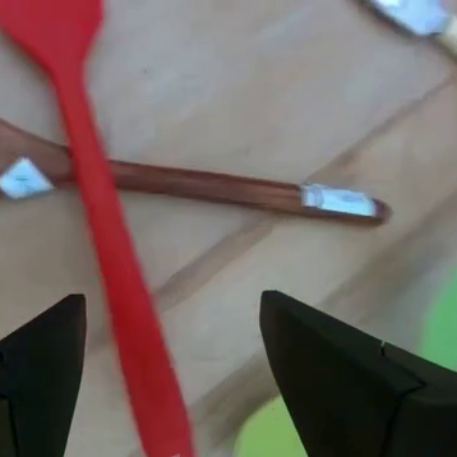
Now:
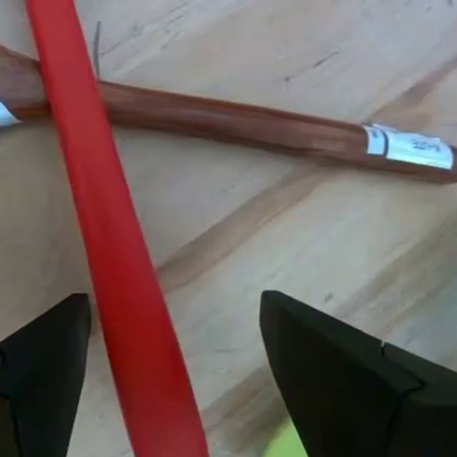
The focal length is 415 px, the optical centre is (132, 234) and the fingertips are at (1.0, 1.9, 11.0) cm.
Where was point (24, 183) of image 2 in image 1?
[57, 230]
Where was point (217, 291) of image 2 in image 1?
[198, 311]
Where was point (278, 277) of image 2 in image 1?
[246, 301]
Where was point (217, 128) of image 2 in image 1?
[194, 190]
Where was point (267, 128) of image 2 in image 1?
[229, 189]
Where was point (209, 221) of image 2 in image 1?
[191, 257]
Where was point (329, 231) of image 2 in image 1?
[283, 265]
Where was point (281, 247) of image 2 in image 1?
[246, 277]
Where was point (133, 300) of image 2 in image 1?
[135, 309]
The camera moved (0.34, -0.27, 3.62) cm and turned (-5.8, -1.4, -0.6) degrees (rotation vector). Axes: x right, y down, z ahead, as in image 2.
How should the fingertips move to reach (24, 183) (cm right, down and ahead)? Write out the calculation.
Same point in image 1: (57, 230)
Lens distortion: small
With the camera's turn undone = (57, 230) rotated by (5.8, 1.4, 0.6) degrees = (67, 187)
Parallax in x = 67 - 24 = 43 px
Pixels from centre = 67 - 132 = -65 px
Depth = (focal length × move right - pixels from centre × move ahead) / parallax = (415 × 0.34 - (-65) × 3.62) / 43 = (141.1 - (-235.3)) / 43 = 376.4 / 43 = 8.8 cm
Right of the camera = (x - centre x) × depth / focal length = (24 - 132) × 8.8 / 415 = -2.3 cm
Down from the camera = (y - centre y) × depth / focal length = (183 - 234) × 8.8 / 415 = -1.1 cm
Offset = (right, down, depth) - fingertips = (-2.3, -1.1, 8.8) - (1.0, 1.9, 11.0) = (-3.3, -3.0, -2.2) cm
Between the fingers? no
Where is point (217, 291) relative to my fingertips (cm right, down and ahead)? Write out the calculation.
Same point in image 1: (198, 311)
Lens distortion: small
With the camera's turn undone = (198, 311) rotated by (5.8, 1.4, 0.6) degrees = (207, 269)
Parallax in y = 269 - 291 = -22 px
Pixels from centre = 269 - 234 = 35 px
Depth = (focal length × move down - pixels from centre × move ahead) / parallax = (415 × (-0.27) - 35 × 3.62) / (-22) = (-112.05 - 126.7) / (-22) = -238.75 / (-22) = 10.9 cm
Right of the camera = (x - centre x) × depth / focal length = (217 - 132) × 10.9 / 415 = 2.2 cm
Down from the camera = (y - centre y) × depth / focal length = (291 - 234) × 10.9 / 415 = 1.5 cm
Offset = (right, down, depth) - fingertips = (2.2, 1.5, 10.9) - (1.0, 1.9, 11.0) = (1.2, -0.4, -0.1) cm
Between the fingers? yes
